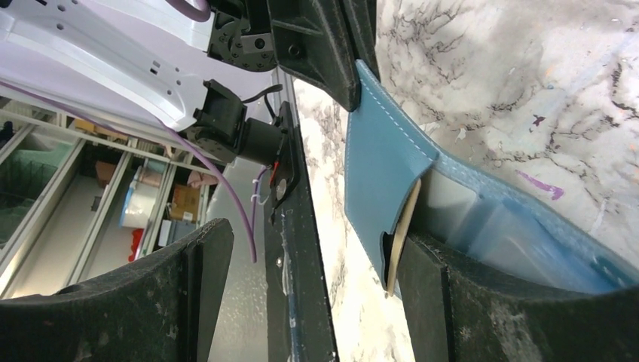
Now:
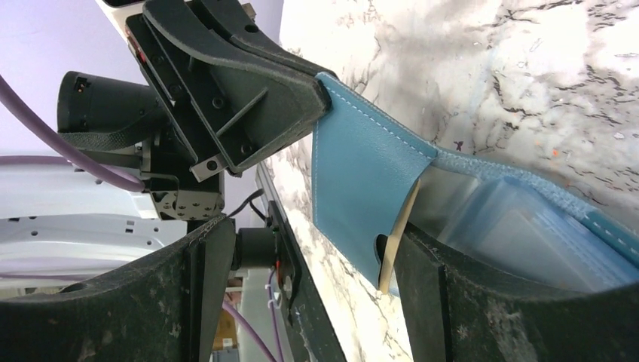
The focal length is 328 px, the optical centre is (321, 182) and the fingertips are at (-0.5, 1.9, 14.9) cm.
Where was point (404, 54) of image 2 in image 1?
[516, 1]
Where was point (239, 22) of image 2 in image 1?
out of view
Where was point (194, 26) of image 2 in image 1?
out of view
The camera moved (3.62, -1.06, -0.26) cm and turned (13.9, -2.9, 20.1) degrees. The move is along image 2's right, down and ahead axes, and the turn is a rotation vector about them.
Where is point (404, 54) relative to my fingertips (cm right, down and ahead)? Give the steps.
Match in image 1: (516, 1)
Lens distortion: small
Corrected for the turn = (516, 1) rotated by (-13.9, 2.9, -20.1) degrees = (459, 38)
Parallax in x = 459 - 404 = 55 px
Pixels from centre = 459 - 321 = 138 px
Depth = (focal length * move right - pixels from centre * move ahead) / parallax = (328 * 3.62 - 138 * (-0.26)) / 55 = (1187.36 - (-35.88)) / 55 = 1223.24 / 55 = 22.2 cm
Right of the camera = (x - centre x) * depth / focal length = (404 - 321) * 22.2 / 328 = 5.6 cm
Down from the camera = (y - centre y) * depth / focal length = (54 - 182) * 22.2 / 328 = -8.7 cm
From the fingertips = (right, down, depth) - fingertips = (5.6, -8.7, 22.2) - (-0.5, 1.9, 14.9) = (6.1, -10.6, 7.3) cm
Between the fingers? no
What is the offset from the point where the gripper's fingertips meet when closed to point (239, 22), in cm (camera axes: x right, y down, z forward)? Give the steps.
Match in image 1: out of view, so can't triangulate
Depth ~ 17.8 cm
Right of the camera = (x - centre x) * depth / focal length = (239 - 321) * 17.8 / 328 = -4.5 cm
Down from the camera = (y - centre y) * depth / focal length = (22 - 182) * 17.8 / 328 = -8.7 cm
From the fingertips = (right, down, depth) - fingertips = (-4.5, -8.7, 17.8) - (-0.5, 1.9, 14.9) = (-4.0, -10.6, 2.9) cm
Between the fingers? no
